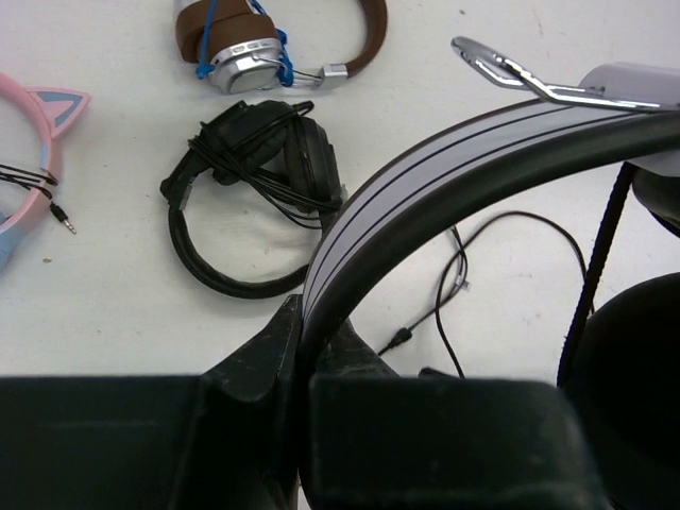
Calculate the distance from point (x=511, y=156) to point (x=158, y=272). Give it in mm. 382 millimetres.
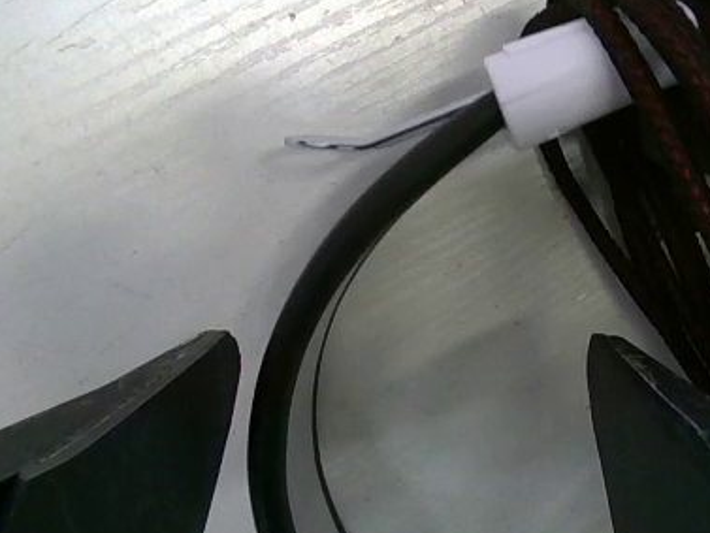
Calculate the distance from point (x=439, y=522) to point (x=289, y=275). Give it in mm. 75 millimetres.
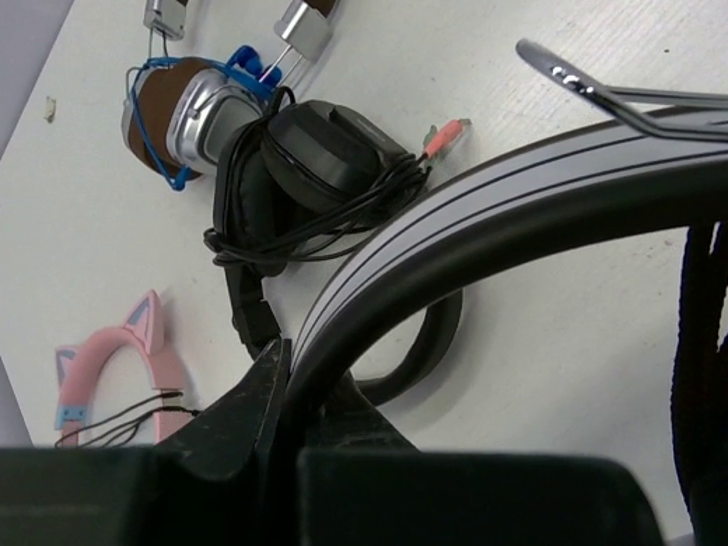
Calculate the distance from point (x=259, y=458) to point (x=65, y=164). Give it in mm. 587 millimetres.
